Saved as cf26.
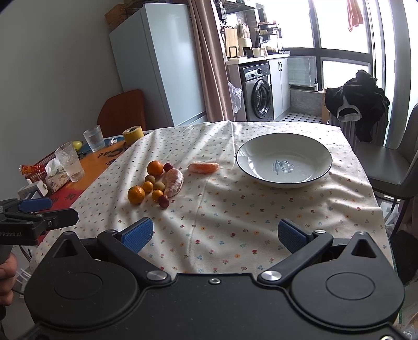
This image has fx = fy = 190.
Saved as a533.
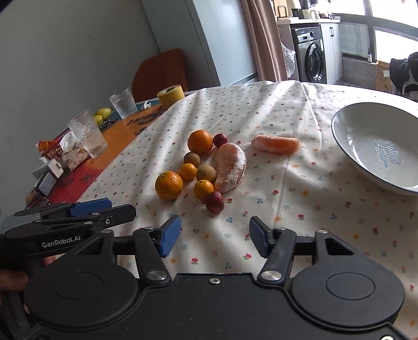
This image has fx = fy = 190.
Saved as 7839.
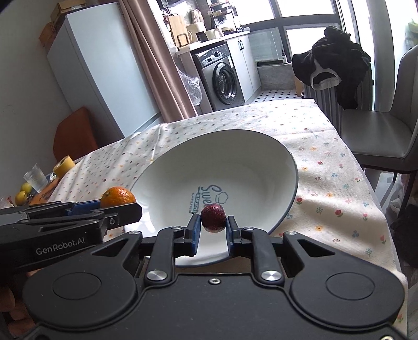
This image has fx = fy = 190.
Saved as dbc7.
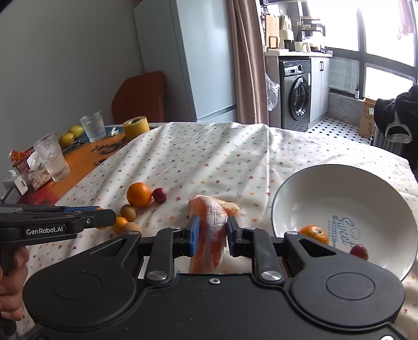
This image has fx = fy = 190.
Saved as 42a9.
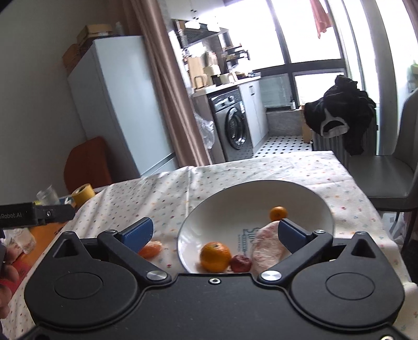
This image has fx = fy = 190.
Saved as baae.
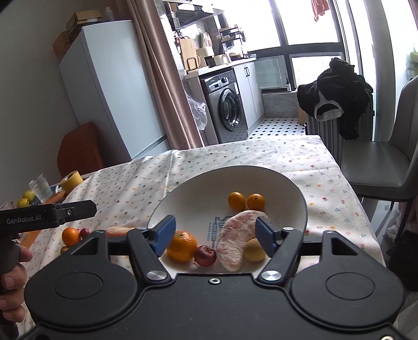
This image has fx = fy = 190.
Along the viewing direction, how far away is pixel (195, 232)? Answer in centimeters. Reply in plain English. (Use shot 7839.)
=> Looks like 10.6 centimeters.
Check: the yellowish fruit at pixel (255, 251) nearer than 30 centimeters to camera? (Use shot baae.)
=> yes
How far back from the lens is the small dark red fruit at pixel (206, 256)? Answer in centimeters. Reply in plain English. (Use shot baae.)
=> 20.3 centimeters.
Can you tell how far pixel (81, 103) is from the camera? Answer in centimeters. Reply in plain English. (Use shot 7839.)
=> It's 99.1 centimeters away.
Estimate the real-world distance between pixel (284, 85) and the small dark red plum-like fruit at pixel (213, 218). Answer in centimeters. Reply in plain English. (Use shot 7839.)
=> Roughly 272.6 centimeters.
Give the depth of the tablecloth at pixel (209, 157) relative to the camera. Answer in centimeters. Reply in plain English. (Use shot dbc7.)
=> 39.8 centimeters.
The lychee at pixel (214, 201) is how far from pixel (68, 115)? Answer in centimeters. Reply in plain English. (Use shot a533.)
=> Roughly 127.7 centimeters in a straight line.
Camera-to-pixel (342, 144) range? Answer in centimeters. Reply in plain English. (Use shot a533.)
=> Close to 21.3 centimeters.
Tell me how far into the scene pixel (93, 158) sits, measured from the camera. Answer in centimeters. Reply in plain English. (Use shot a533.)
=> Its depth is about 48.2 centimeters.
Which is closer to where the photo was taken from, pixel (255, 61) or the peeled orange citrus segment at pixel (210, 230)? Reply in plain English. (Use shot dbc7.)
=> That's the peeled orange citrus segment at pixel (210, 230).
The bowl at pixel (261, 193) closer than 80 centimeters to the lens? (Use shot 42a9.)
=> yes
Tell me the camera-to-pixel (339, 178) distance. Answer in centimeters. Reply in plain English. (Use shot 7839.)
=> 19.9 centimeters.
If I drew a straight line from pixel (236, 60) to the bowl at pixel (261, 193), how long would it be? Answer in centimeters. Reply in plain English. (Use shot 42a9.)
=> It comes to 277.4 centimeters.
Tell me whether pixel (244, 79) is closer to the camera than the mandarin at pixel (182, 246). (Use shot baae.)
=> no
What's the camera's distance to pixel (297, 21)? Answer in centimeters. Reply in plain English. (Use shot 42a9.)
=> Depth: 180.4 centimeters.
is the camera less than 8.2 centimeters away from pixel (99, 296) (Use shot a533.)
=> yes
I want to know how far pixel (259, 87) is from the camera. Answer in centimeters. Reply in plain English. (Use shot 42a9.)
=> The depth is 250.3 centimeters.
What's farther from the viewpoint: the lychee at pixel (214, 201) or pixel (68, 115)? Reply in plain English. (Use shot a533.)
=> The farther one is pixel (68, 115).
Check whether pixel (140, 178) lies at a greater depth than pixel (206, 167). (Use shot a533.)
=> yes
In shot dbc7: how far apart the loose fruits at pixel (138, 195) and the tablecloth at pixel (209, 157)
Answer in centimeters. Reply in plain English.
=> Around 17.0 centimeters, point to point.
